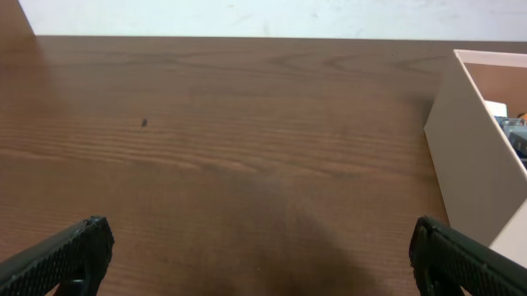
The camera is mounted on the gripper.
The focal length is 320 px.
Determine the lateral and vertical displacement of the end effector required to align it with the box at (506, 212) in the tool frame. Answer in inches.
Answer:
right by 6.0 inches and down by 2.3 inches
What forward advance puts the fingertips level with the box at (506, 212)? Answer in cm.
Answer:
7.4 centimetres
